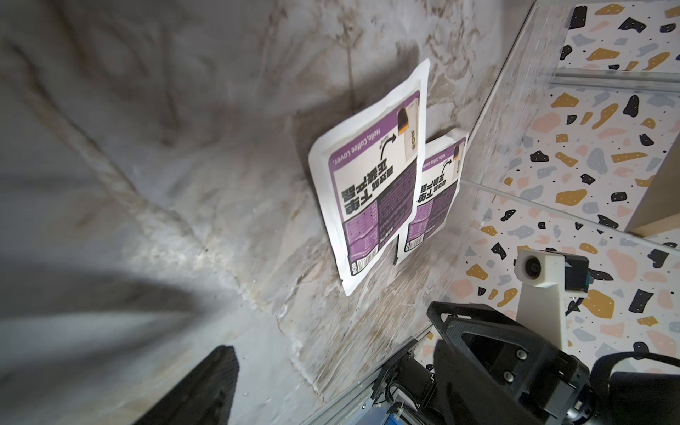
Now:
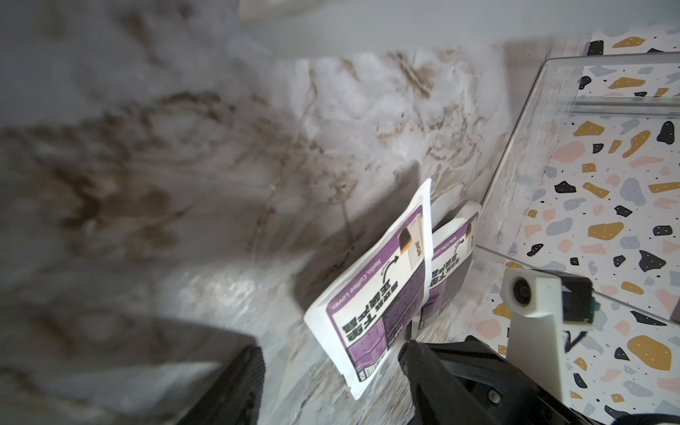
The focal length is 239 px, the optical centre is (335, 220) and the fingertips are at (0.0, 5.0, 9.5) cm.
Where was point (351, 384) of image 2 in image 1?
[343, 275]
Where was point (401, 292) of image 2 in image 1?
[394, 182]
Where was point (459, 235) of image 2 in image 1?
[447, 154]
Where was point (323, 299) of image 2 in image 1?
[326, 147]
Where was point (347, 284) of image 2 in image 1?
[349, 142]
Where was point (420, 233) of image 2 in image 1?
[416, 122]
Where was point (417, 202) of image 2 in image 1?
[415, 84]
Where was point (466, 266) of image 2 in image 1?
[450, 197]
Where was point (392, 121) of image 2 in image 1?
out of view
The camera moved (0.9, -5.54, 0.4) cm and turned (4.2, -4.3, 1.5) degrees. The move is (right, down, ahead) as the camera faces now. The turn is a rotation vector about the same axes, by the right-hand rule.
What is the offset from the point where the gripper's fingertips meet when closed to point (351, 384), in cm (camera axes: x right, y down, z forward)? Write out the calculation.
In image 1: (343, 275)
Lens distortion: small
Corrected for the turn = (343, 275) rotated by (-4.2, 4.3, -1.5) degrees = (363, 294)
Parallax in y = 294 - 384 = -90 px
Pixels from centre = 294 - 220 = 74 px
Depth = (focal length * move down - pixels from centre * move ahead) / parallax = (239 * (-5.54) - 74 * 0.4) / (-90) = (-1324.06 - 29.6) / (-90) = -1353.66 / (-90) = 15.0 cm
Right of the camera ≈ 1.0 cm
Down from the camera ≈ 9.6 cm
Offset = (right, down, depth) - fingertips = (1.0, 9.6, 15.0) - (0.0, 5.0, 9.5) = (1.0, 4.6, 5.5) cm
Between the fingers? no
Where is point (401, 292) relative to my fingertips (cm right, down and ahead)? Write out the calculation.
In image 1: (394, 182)
Lens distortion: small, but non-square pixels can throw off triangulation
Estimated depth ≈ 15.4 cm
Right of the camera ≈ 4.2 cm
Down from the camera ≈ 4.3 cm
Offset = (right, down, depth) - fingertips = (4.2, 4.3, 15.4) - (0.0, 5.0, 9.5) = (4.2, -0.7, 5.9) cm
Between the fingers? no
